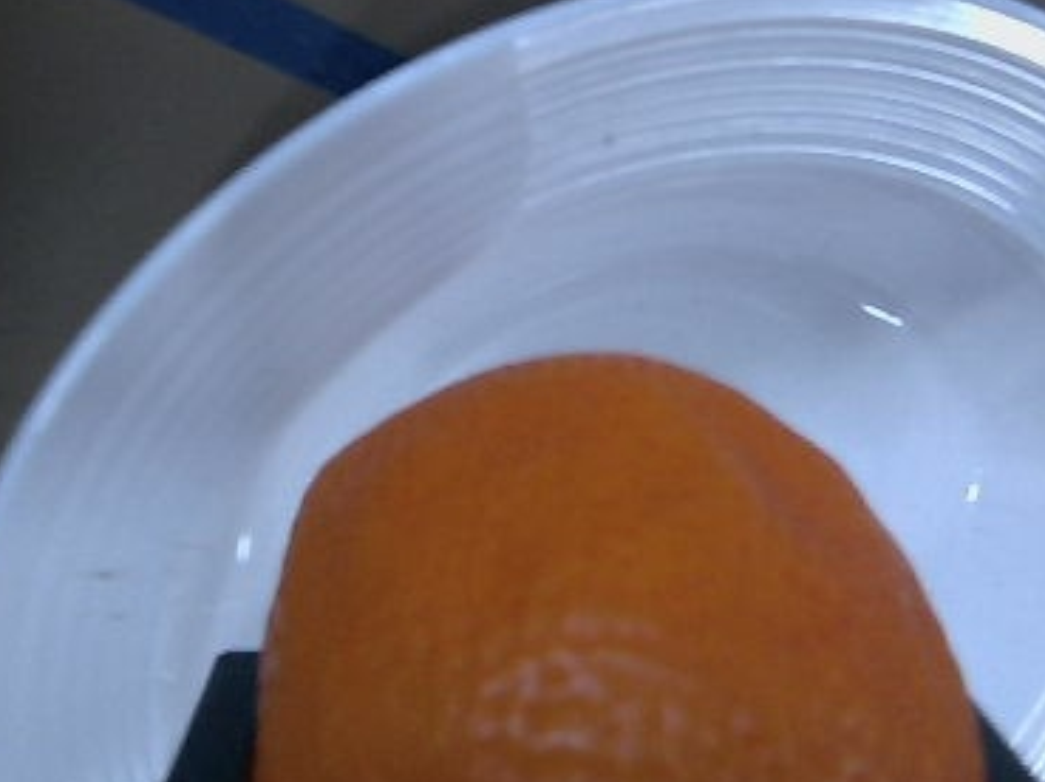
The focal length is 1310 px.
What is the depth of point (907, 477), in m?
0.234
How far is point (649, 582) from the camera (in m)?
0.112
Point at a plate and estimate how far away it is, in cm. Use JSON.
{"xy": [873, 196], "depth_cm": 19.8}
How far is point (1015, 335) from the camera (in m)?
0.219
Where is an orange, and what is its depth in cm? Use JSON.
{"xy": [610, 667], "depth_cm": 10.6}
